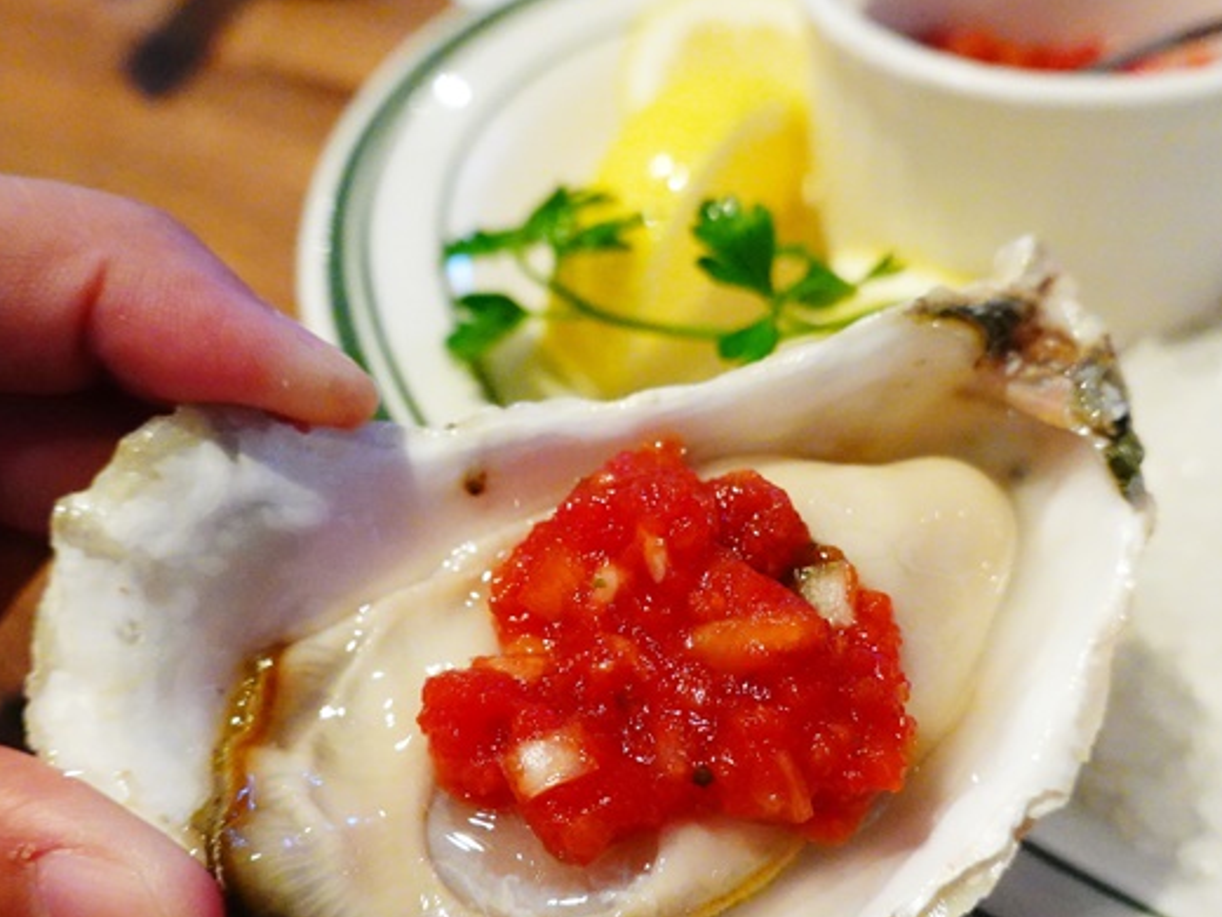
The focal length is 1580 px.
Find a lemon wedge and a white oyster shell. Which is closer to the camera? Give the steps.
Lemon wedge: at (677, 165), depth ≈ 19.4 cm
White oyster shell: at (405, 501), depth ≈ 13.8 cm
Depths: 13.8 < 19.4
Closer: white oyster shell
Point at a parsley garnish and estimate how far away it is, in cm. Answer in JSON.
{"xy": [607, 233], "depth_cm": 18.7}
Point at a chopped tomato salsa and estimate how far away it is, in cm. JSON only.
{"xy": [675, 668], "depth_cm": 12.2}
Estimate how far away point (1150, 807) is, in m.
0.147
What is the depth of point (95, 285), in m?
0.152
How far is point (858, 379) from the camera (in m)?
0.139
